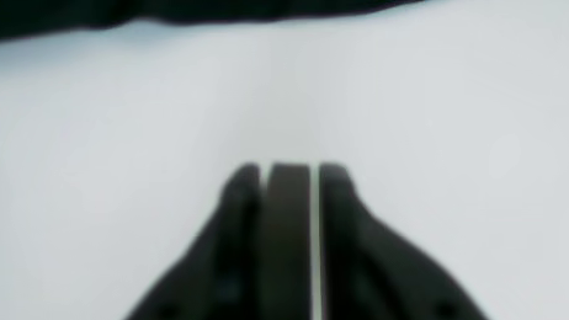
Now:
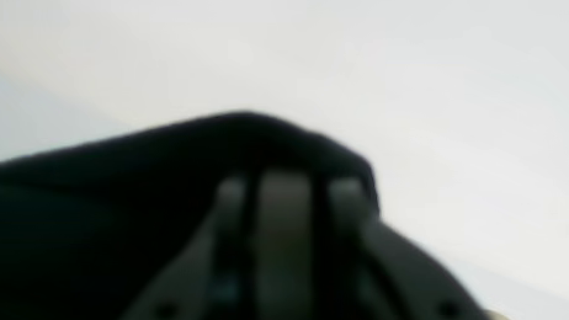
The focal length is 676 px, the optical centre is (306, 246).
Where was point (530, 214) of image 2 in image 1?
out of view
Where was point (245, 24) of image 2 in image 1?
out of view
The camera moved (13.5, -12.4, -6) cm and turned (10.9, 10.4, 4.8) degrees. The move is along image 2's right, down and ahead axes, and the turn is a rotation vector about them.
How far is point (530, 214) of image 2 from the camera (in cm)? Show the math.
Match in image 1: out of view, so can't triangulate
Depth by eye ≈ 61.6 cm
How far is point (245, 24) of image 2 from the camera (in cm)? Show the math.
Match in image 1: out of view, so can't triangulate
Depth by eye ≈ 55.2 cm
